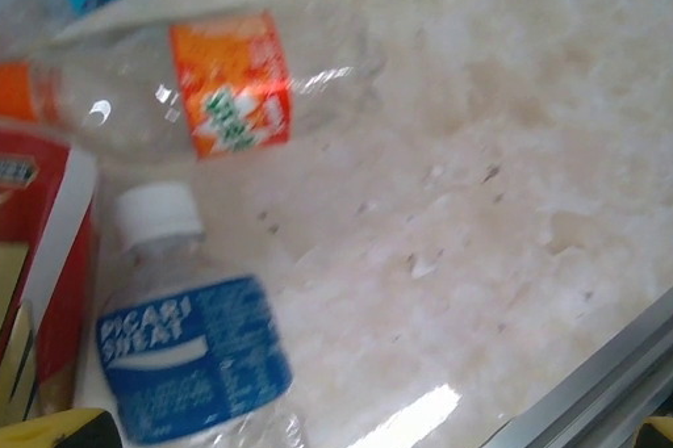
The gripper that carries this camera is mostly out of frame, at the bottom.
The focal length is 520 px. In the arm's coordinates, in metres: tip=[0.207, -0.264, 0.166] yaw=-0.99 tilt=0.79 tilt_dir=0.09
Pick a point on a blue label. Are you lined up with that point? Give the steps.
Blue label: at (193, 358)
Going straight down, the gripper lands at: (258, 405)
Error right in the picture: about -0.022 m
Error up in the picture: about 0.016 m
Picture right, in the arm's axes = (cos(yaw), sin(yaw)) = (cos(-0.99), sin(-0.99)) = (0.549, -0.836)
Picture up, in the arm's axes = (-sin(yaw), cos(yaw)) = (0.836, 0.549)
Move = error right * picture right + error up * picture up = -0.022 * (0.549, -0.836) + 0.016 * (0.836, 0.549) = (0.001, 0.027) m
Target = tip + move = (0.207, -0.264) + (0.001, 0.027) = (0.208, -0.237) m
Distance to move = sqrt(0.001^2 + 0.027^2) = 0.027 m
Lined up (within 0.02 m)? 0.027 >= 0.02, so no
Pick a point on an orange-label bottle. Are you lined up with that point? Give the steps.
Orange-label bottle: at (229, 58)
Going straight down, the gripper lands at: (258, 405)
Error right in the picture: about -0.019 m
Error up in the picture: about 0.128 m
Picture right, in the arm's axes = (cos(yaw), sin(yaw)) = (cos(-0.99), sin(-0.99)) = (0.549, -0.836)
Picture up, in the arm's axes = (-sin(yaw), cos(yaw)) = (0.836, 0.549)
Move = error right * picture right + error up * picture up = -0.019 * (0.549, -0.836) + 0.128 * (0.836, 0.549) = (0.097, 0.086) m
Target = tip + move = (0.207, -0.264) + (0.097, 0.086) = (0.304, -0.178) m
Distance to move = sqrt(0.097^2 + 0.086^2) = 0.130 m
Lined up (within 0.02 m)? 0.130 >= 0.02, so no
